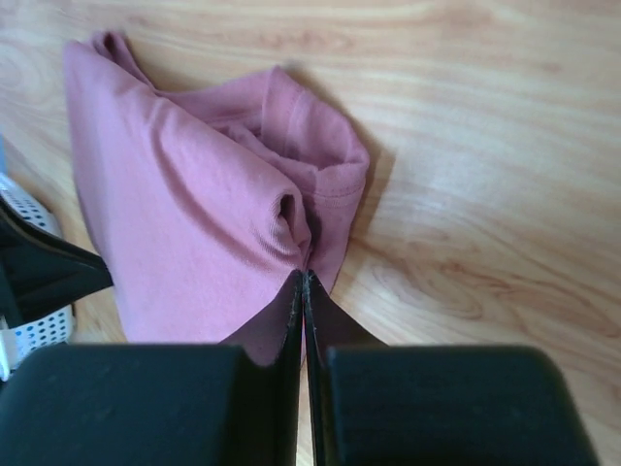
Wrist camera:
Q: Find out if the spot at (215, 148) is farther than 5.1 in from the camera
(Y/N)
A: Y
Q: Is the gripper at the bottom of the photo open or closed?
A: Closed
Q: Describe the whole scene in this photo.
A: A folded pink cloth lies on a light wooden surface with visible grain. Dark gripper fingers reach in from the bottom, and another dark pointed part comes in from the left. A white object with a dotted surface is partly visible at the left edge.
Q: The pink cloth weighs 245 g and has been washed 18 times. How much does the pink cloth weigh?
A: The pink cloth weighs 245 g.
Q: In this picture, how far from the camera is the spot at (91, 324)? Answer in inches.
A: 18.3 in
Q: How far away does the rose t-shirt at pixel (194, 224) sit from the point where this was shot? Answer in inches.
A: 7.6 in
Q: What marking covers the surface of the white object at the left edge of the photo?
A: Many small dots or holes
